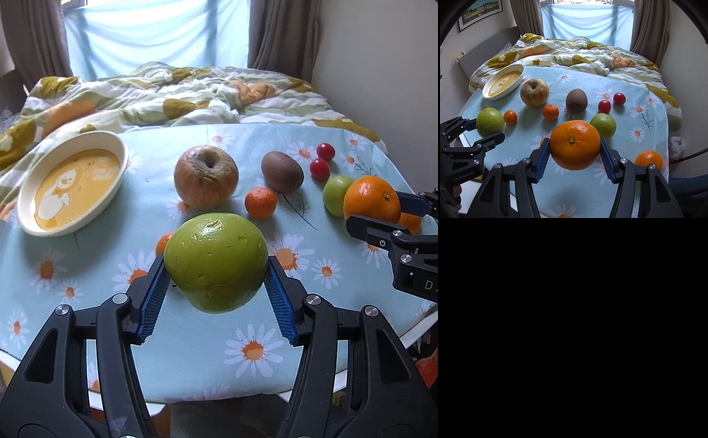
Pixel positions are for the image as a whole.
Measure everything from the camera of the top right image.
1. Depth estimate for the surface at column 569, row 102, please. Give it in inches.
8.7 in
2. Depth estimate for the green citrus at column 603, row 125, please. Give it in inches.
6.7 in
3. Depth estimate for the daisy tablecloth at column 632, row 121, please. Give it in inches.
8.6 in
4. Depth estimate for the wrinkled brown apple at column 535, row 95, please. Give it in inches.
8.3 in
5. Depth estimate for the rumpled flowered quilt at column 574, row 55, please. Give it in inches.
27.4 in
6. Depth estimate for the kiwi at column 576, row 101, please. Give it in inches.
8.5 in
